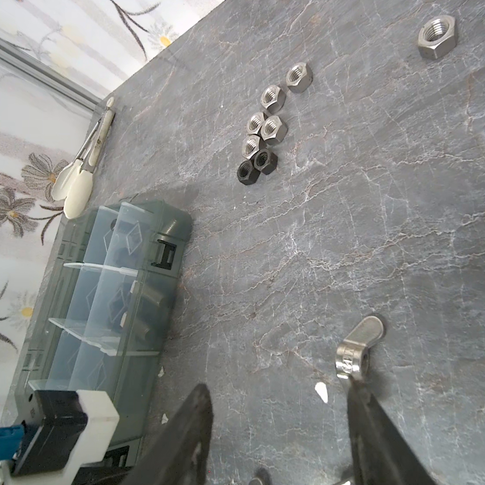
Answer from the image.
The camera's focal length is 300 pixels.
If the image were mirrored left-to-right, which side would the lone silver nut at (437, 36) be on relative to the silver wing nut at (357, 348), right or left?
left
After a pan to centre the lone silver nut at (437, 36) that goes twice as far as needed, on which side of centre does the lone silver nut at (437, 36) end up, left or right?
left
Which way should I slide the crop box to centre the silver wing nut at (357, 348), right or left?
right
